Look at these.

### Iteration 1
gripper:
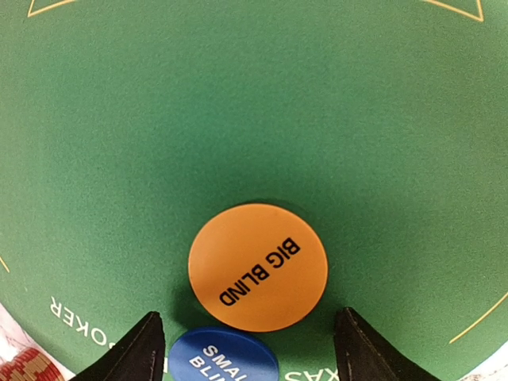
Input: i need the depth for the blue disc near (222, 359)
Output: 0.096 m
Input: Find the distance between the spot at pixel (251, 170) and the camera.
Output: 0.090 m

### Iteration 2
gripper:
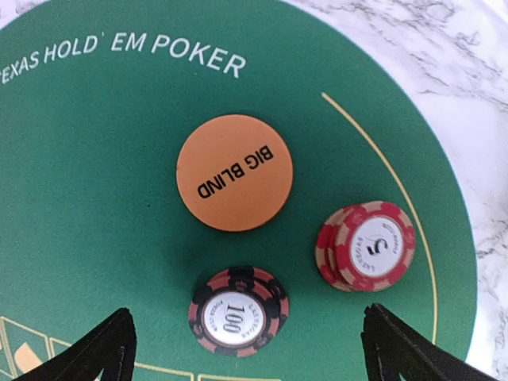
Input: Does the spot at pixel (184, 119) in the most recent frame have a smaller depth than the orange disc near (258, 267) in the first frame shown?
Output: No
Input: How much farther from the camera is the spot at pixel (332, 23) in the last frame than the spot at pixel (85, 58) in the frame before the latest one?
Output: 0.028 m
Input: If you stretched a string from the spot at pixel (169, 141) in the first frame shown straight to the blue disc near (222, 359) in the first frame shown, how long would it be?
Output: 0.087 m
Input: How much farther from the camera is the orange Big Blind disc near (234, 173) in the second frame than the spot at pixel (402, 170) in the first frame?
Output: 0.029 m
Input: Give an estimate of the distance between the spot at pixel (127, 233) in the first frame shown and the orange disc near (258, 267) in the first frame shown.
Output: 0.052 m
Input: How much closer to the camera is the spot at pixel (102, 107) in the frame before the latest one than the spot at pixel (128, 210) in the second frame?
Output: 0.022 m
